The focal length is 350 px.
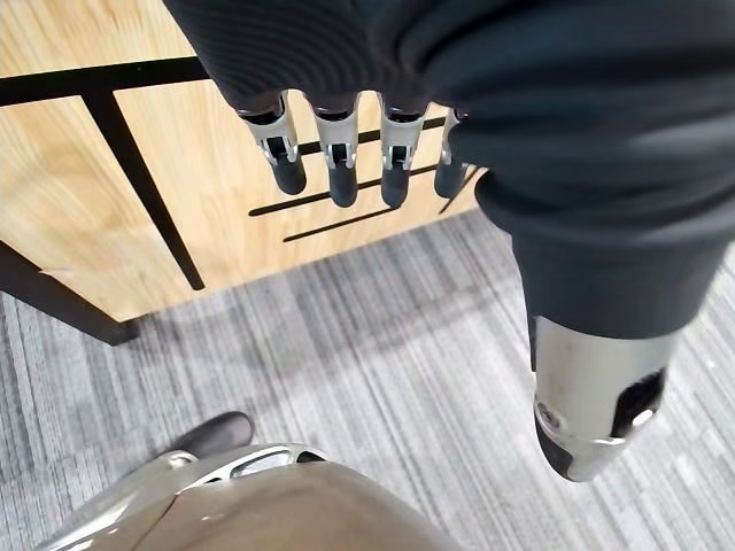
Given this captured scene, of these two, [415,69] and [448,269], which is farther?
[448,269]

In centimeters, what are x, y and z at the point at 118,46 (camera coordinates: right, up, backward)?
(-13.2, 12.2, -17.8)

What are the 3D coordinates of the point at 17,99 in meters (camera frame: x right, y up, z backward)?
(-0.187, 0.097, -0.178)

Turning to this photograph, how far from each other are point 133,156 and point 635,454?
0.928 m

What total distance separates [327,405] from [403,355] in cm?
16.6

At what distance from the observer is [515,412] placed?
669 mm

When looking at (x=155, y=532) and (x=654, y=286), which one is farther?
(x=155, y=532)

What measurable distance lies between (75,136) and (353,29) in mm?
238

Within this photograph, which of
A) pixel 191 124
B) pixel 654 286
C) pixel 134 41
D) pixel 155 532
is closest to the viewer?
pixel 654 286

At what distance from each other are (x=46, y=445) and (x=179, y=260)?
1.190 feet

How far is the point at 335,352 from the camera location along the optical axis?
630 mm

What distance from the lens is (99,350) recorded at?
0.545 meters

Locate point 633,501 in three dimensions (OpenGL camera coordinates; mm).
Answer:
(484, -408, -662)

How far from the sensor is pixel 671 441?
731 mm

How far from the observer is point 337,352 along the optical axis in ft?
2.067

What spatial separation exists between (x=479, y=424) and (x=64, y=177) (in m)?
0.657

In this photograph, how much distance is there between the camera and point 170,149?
252 millimetres

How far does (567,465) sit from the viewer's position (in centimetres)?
10.5

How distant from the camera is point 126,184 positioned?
10.34 inches

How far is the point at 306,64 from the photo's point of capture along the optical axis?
0.071 metres

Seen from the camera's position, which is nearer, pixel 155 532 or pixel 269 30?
pixel 269 30

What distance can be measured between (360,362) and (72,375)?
44.0 cm

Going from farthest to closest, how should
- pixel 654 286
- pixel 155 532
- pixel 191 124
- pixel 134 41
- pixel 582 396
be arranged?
pixel 191 124, pixel 134 41, pixel 155 532, pixel 582 396, pixel 654 286
